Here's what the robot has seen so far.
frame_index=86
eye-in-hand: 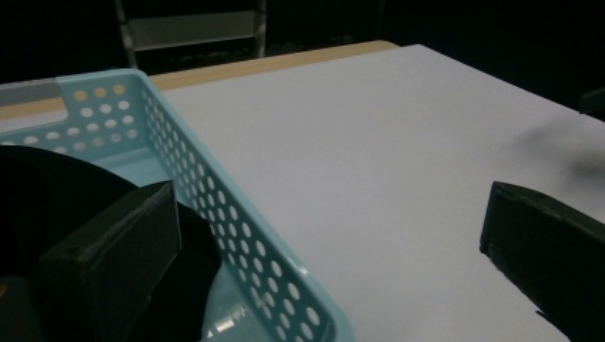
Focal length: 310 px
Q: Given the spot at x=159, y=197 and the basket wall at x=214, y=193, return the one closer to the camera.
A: The spot at x=159, y=197
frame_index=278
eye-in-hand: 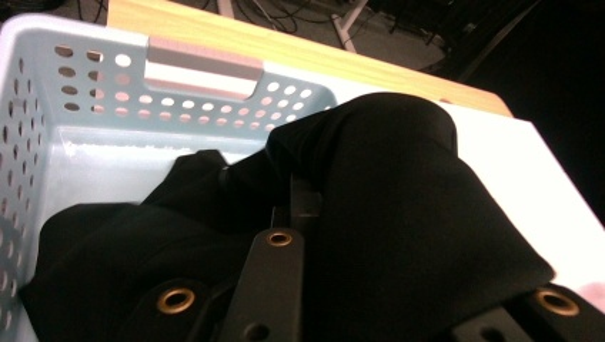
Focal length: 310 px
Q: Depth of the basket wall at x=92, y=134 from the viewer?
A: 23.1 cm
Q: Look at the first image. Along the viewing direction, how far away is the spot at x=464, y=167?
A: 38.6 cm
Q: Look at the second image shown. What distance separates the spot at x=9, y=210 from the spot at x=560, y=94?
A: 164.6 cm
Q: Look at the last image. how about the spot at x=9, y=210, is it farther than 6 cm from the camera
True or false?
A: True
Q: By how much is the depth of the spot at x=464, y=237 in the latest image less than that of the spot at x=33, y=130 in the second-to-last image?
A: 18.8 cm
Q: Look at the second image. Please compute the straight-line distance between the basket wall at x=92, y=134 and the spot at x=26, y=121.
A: 6.0 cm
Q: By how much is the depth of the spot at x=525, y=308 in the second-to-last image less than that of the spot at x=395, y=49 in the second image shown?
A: 188.3 cm
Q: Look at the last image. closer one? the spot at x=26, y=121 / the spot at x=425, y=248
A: The spot at x=425, y=248
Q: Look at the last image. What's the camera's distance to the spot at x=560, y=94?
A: 124.4 cm
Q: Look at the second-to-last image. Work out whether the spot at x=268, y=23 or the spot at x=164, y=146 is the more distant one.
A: The spot at x=268, y=23
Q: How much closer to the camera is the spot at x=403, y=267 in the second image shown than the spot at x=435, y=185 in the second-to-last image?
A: 28.8 cm
